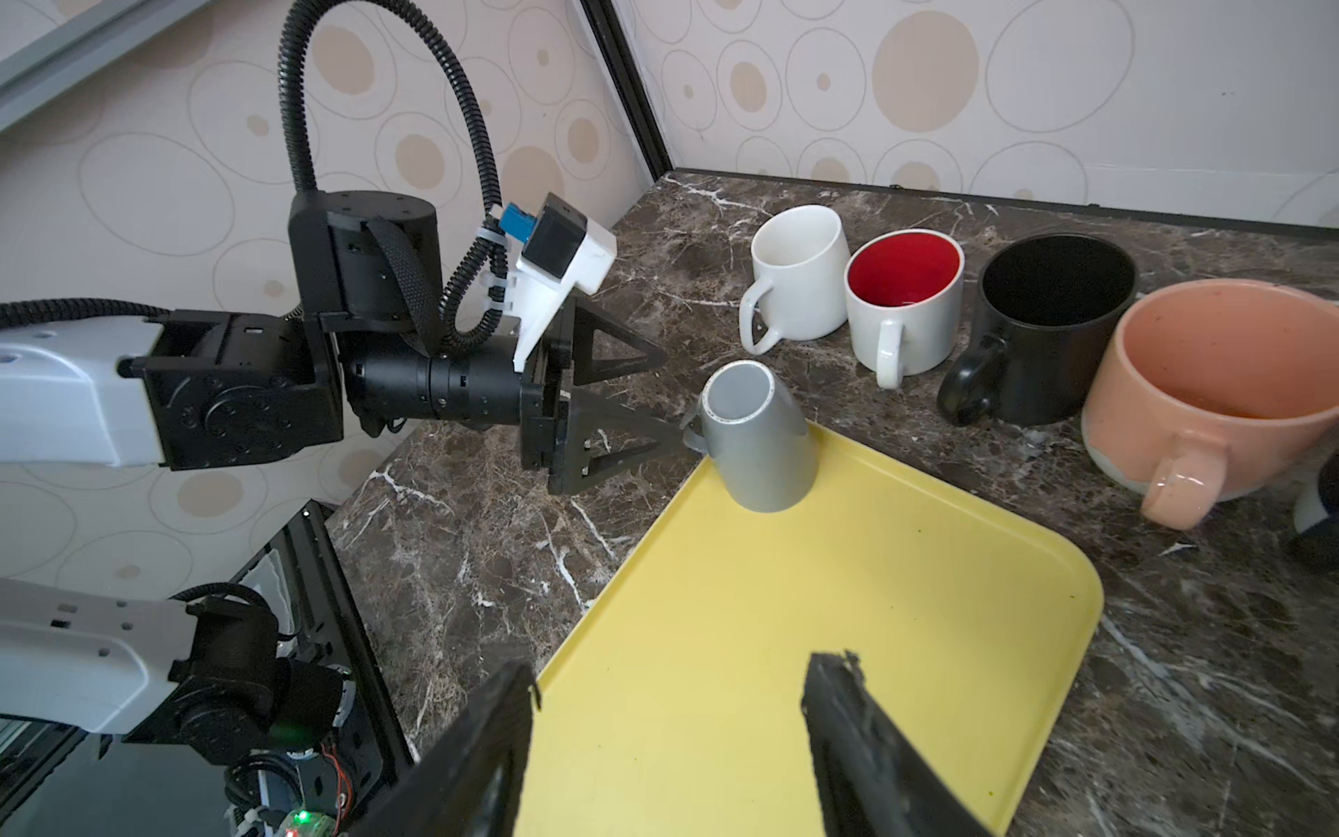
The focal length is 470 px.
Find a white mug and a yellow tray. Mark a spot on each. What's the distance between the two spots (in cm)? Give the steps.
White mug: at (904, 274), depth: about 40.0 cm
Yellow tray: at (899, 570), depth: about 31.9 cm
Gap in the image plane: about 21.6 cm
Depth gap = 40.0 - 31.9 = 8.1 cm
Distance = sqrt(gap in the image plane^2 + depth gap^2) = sqrt(21.6^2 + 8.1^2) = 23.1 cm
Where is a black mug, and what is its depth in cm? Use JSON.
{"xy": [1057, 283], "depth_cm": 32.3}
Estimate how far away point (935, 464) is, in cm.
35.3
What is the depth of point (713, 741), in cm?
30.7
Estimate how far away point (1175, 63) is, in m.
0.357
